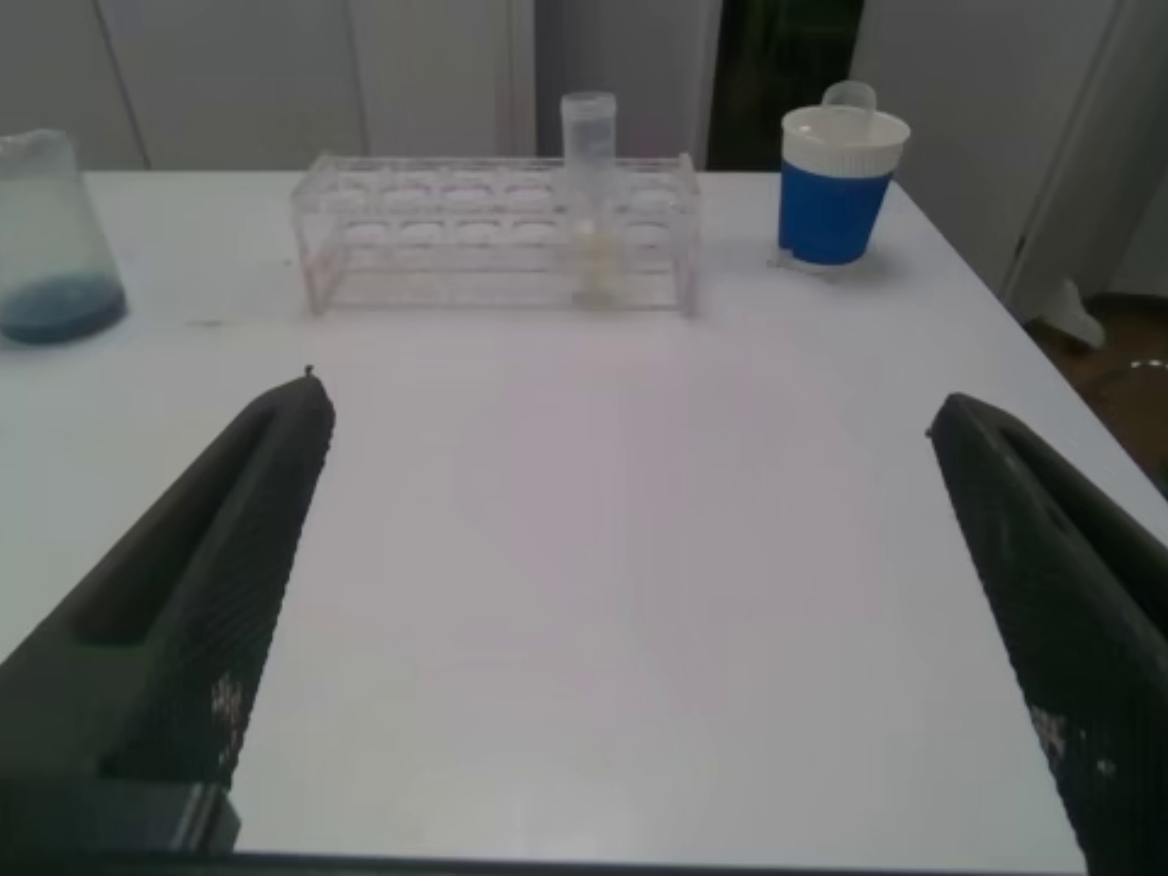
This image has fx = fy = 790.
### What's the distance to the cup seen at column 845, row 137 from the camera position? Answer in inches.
Close to 19.2in.

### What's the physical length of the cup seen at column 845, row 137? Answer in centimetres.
That's around 11.7cm.

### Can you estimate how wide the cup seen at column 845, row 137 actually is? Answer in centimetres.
About 6.7cm across.

